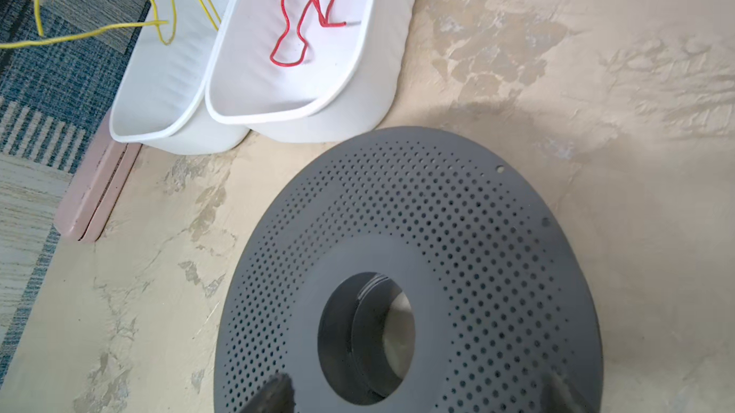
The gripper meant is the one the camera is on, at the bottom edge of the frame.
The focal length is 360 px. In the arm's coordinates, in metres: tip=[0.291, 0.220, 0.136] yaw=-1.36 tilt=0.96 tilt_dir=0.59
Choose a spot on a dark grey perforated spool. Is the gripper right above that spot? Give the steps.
Dark grey perforated spool: pixel (410, 205)
Spot straight below the gripper: (477, 385)
Offset right in the picture ≈ -0.027 m
Offset up in the picture ≈ 0.072 m
Picture right, in the arm's axes = (cos(yaw), sin(yaw)) = (cos(-1.36), sin(-1.36)) = (0.209, -0.978)
Picture up, in the arm's axes = (-sin(yaw), cos(yaw)) = (0.978, 0.209)
Move = offset right · picture right + offset up · picture up = -0.027 · (0.209, -0.978) + 0.072 · (0.978, 0.209) = (0.065, 0.041) m
Target = tip + move = (0.291, 0.220) + (0.065, 0.041) = (0.356, 0.261) m
Distance to move = √(0.065² + 0.041²) = 0.077 m
Lined up (within 0.02 m)? 0.077 ≥ 0.02, so no
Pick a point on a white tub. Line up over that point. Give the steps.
White tub: pixel (321, 101)
Spot straight below the gripper: (477, 385)
Offset right in the picture ≈ -0.092 m
Offset up in the picture ≈ 0.150 m
Picture right, in the arm's axes = (cos(yaw), sin(yaw)) = (cos(-1.36), sin(-1.36)) = (0.209, -0.978)
Picture up, in the arm's axes = (-sin(yaw), cos(yaw)) = (0.978, 0.209)
Move = offset right · picture right + offset up · picture up = -0.092 · (0.209, -0.978) + 0.150 · (0.978, 0.209) = (0.127, 0.121) m
Target = tip + move = (0.291, 0.220) + (0.127, 0.121) = (0.418, 0.341) m
Distance to move = √(0.127² + 0.121²) = 0.175 m
Lined up already (within 0.02 m)? 0.175 ≥ 0.02, so no
